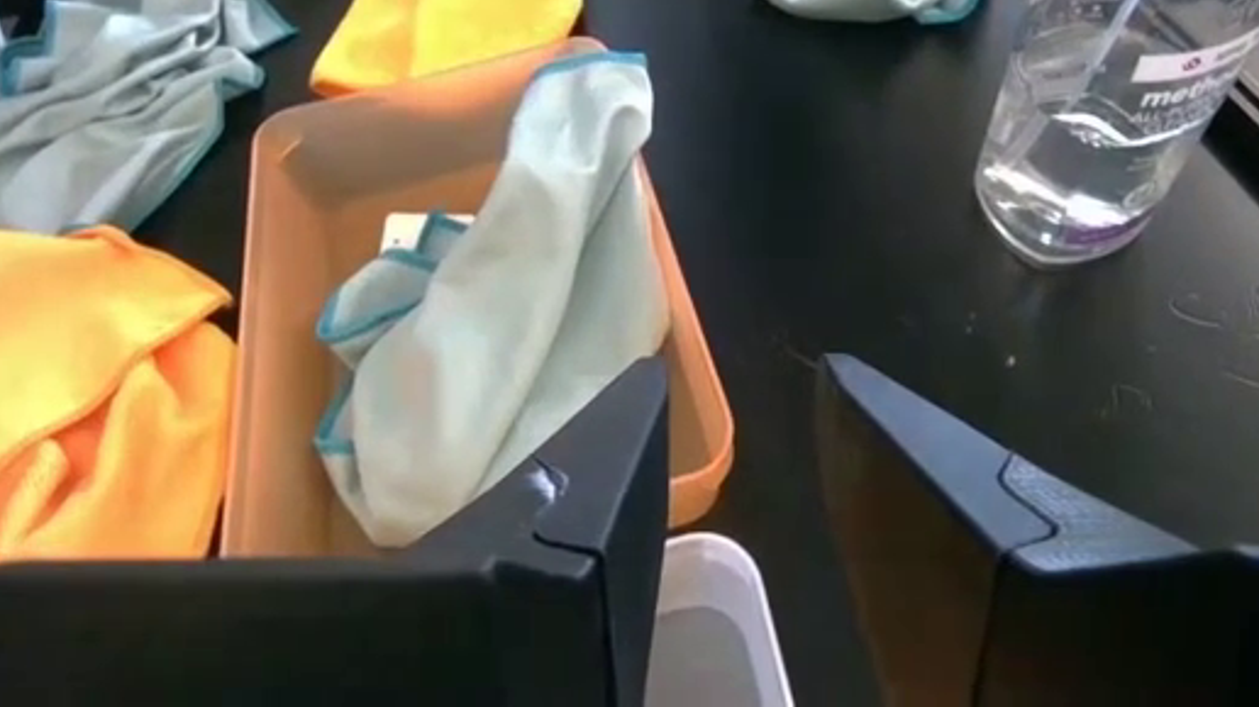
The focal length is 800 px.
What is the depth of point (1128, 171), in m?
0.345
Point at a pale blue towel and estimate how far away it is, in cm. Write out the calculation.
Pixel: (486, 325)
Edge pixels: (338, 492), (634, 171)
Size in pixels = sqrt((634 - 338)**2 + (492 - 171)**2) = 437 px
True size ~ 19.2 cm
Depth = focal length * true size / size in pixels = 800 * 19.2 / 437 = 35.1 cm
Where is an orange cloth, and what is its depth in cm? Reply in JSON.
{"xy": [69, 357], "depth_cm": 38.3}
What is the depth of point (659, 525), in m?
0.089
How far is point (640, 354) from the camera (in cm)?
34.7
